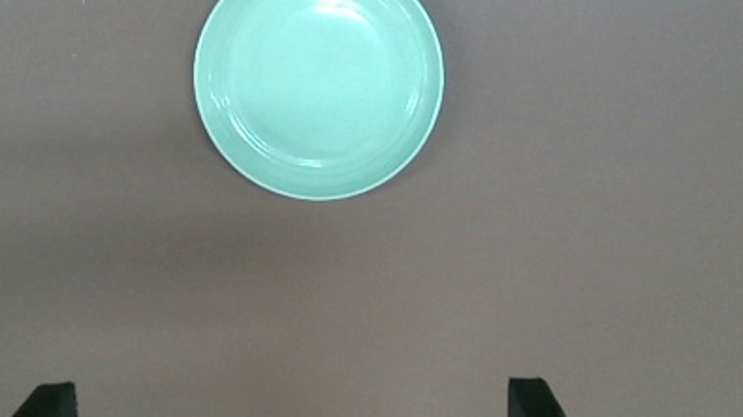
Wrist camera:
Q1. Would the hand remain short of the green plate near 320,74 following a 60 cm forward move along its axis?
A1. No.

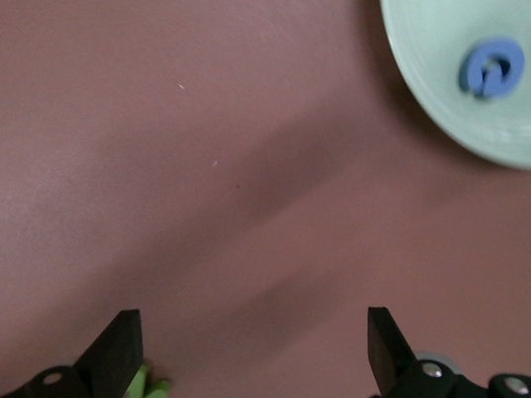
Q2. Would the hand remain short of the blue letter near 491,69 following a 7 cm forward move along its axis?
A2. No.

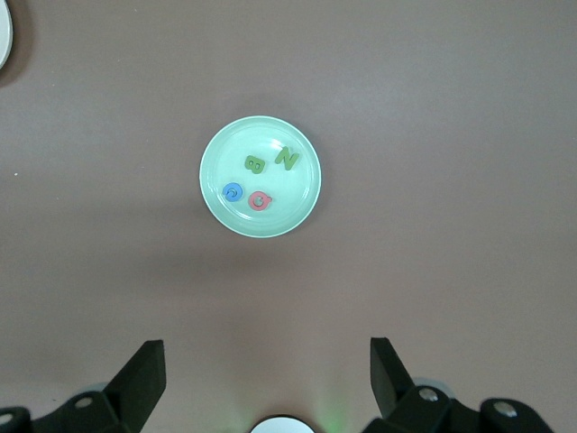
Q3. Would the hand remain short of the pale mint green plate near 216,209 following a 20 cm forward move along its axis?
A3. Yes.

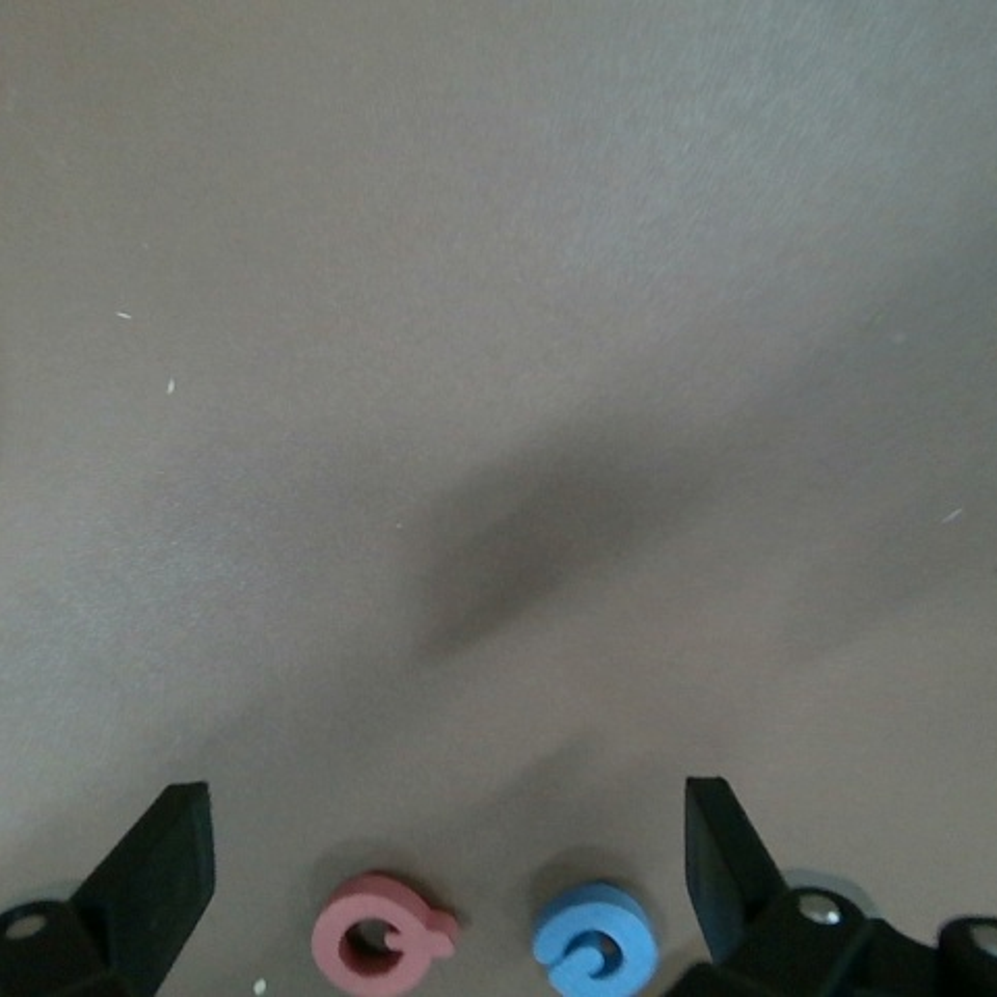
Q4. Would the hand remain short of the blue letter near 595,941 following a 2.8 cm forward move along its axis?
A4. Yes.

